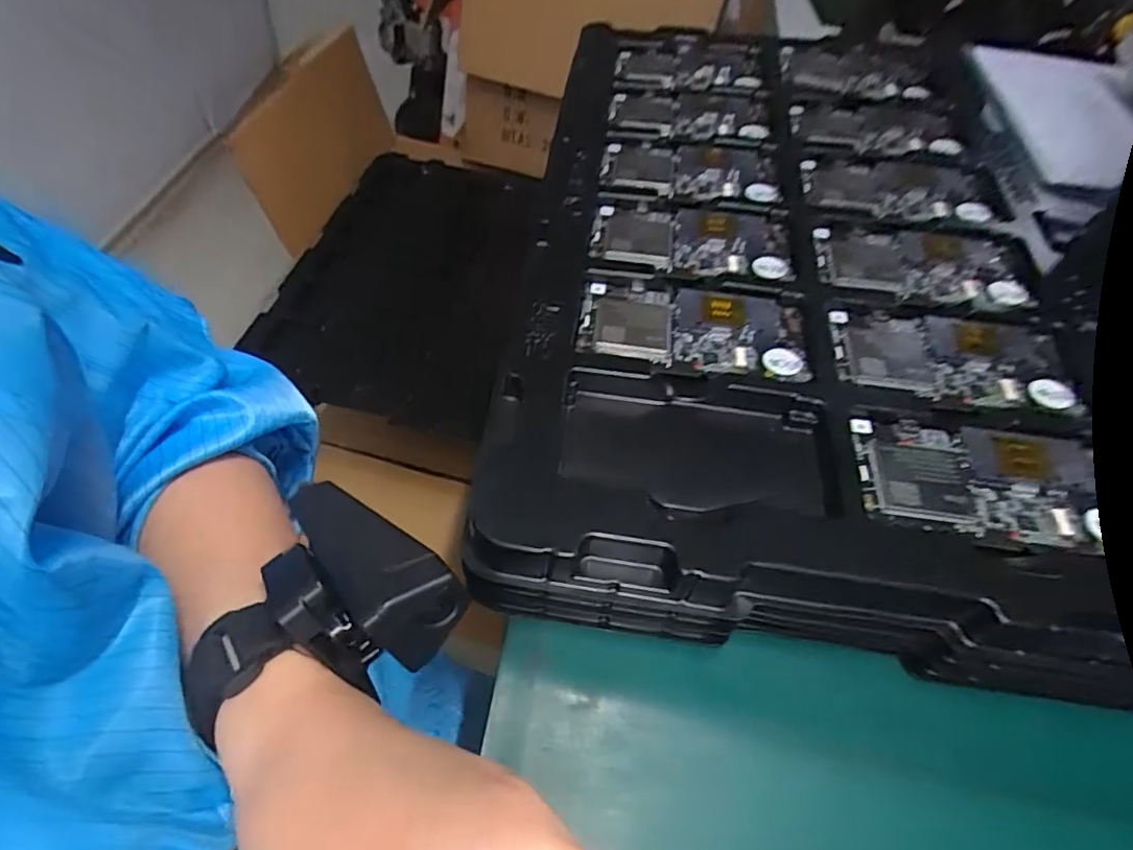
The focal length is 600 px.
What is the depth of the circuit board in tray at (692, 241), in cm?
39.2
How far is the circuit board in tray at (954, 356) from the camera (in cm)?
33.6
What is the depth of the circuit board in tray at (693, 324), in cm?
34.4
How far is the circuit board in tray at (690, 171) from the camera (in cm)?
44.2
